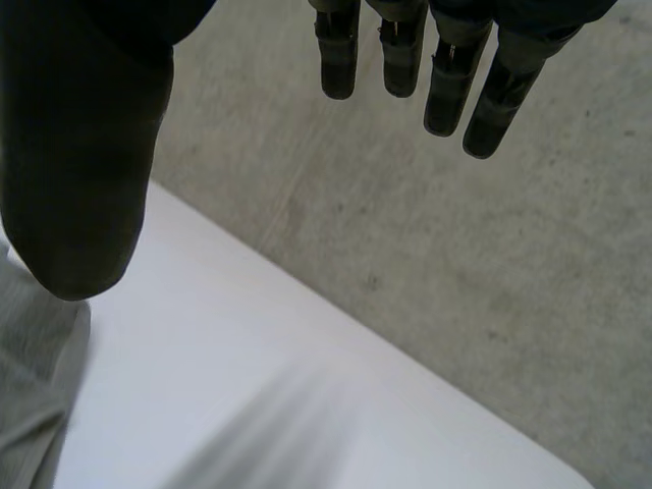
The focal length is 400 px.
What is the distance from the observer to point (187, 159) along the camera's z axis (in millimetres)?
775

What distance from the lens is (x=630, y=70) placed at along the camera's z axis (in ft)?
1.724

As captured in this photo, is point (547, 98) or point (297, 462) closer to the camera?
point (297, 462)

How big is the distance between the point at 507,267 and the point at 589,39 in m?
0.330

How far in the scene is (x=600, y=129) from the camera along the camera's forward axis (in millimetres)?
544

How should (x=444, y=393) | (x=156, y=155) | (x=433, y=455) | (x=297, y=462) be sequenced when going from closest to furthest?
(x=297, y=462) → (x=433, y=455) → (x=444, y=393) → (x=156, y=155)

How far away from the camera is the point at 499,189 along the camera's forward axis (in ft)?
1.955

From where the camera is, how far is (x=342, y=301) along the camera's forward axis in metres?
0.697

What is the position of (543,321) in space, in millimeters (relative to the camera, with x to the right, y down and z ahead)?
(330, 120, 595)

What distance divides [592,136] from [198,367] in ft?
1.951

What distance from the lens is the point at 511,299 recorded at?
0.606 meters

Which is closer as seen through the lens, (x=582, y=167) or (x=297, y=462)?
(x=297, y=462)

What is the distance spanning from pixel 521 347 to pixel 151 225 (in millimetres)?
605

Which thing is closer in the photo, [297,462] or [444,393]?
[297,462]

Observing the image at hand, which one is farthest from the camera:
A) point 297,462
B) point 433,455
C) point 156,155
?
point 156,155

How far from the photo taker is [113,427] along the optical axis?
0.357 m

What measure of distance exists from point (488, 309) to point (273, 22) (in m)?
0.593

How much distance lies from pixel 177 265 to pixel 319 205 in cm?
25.4

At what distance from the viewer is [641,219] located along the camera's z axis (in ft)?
1.768

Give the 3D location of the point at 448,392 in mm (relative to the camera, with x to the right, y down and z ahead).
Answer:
(197, 236, 622)

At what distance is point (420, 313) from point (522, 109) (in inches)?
13.50

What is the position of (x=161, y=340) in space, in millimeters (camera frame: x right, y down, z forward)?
(-183, 113, 455)

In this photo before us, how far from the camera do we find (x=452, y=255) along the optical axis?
24.77 inches
